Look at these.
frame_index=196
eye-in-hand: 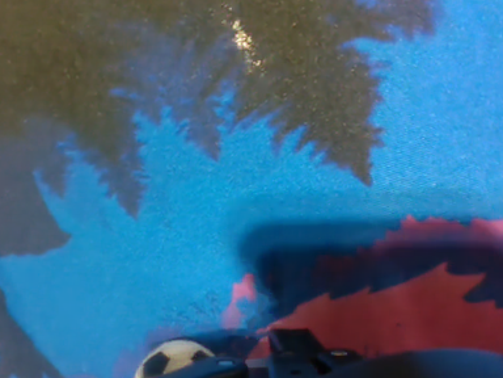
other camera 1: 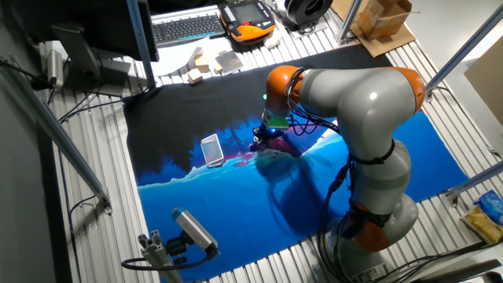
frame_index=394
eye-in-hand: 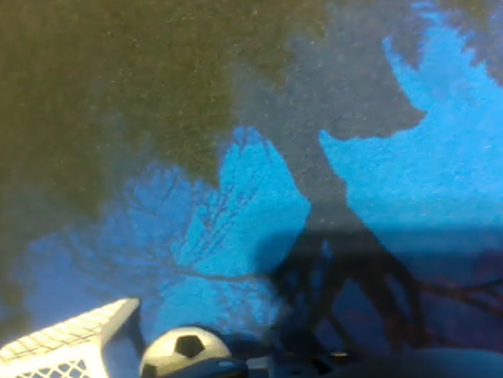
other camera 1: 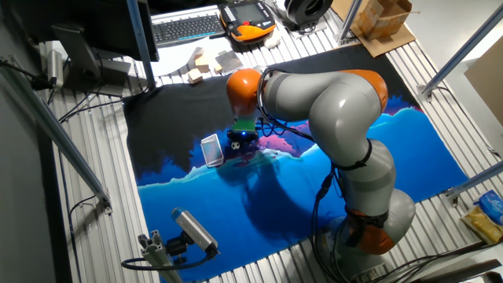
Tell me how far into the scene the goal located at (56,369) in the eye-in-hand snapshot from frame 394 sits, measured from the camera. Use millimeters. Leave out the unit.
181
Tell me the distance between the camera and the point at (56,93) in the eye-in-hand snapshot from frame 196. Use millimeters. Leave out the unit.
225
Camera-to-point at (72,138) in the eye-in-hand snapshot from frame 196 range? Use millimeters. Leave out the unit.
226
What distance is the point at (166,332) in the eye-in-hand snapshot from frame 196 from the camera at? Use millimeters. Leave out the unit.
231
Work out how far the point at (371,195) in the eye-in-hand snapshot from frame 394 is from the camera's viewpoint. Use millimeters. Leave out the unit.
220
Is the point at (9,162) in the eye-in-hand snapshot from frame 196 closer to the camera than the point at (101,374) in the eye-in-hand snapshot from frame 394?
no
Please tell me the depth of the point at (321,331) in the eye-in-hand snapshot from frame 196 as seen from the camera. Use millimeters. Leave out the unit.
235
